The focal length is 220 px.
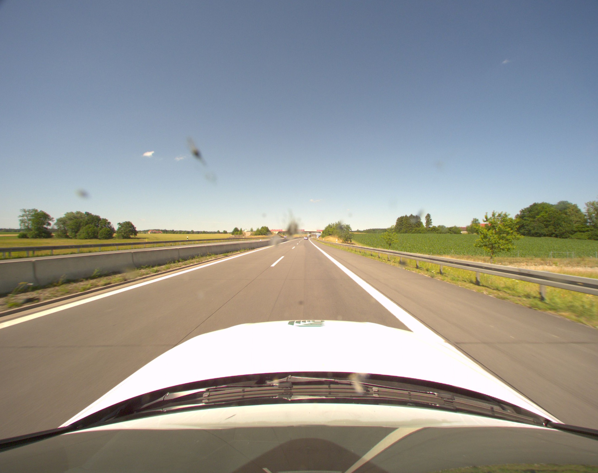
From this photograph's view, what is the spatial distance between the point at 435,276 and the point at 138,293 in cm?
996

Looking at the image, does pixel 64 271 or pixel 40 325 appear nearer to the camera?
pixel 40 325

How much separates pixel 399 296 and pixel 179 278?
7535 mm

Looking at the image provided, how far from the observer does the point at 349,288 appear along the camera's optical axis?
6.53 meters

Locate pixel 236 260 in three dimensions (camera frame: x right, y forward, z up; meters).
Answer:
(-4.32, 14.51, -1.62)

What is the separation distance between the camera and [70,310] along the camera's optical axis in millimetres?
4846

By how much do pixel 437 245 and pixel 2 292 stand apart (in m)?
87.8

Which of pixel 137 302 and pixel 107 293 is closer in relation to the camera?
pixel 137 302

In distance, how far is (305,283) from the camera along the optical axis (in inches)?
289

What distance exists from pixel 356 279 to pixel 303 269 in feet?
9.84

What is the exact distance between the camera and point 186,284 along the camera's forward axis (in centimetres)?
718

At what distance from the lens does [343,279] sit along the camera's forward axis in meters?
7.96

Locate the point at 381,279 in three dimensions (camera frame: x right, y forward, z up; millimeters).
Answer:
(2764, 7853, -1531)

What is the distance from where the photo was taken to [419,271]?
972 centimetres

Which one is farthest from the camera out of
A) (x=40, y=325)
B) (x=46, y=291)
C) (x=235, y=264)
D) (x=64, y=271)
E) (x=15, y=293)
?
(x=235, y=264)

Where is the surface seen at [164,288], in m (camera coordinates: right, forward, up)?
(-4.16, 6.71, -1.59)

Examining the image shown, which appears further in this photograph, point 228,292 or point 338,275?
point 338,275

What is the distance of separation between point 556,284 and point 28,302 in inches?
466

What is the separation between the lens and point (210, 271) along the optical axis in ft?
32.9

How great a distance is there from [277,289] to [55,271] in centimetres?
693

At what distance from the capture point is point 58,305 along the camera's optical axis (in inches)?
197

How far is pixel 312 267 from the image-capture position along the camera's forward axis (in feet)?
35.9

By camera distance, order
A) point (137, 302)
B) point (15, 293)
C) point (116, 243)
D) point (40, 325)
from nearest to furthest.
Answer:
point (40, 325)
point (137, 302)
point (15, 293)
point (116, 243)
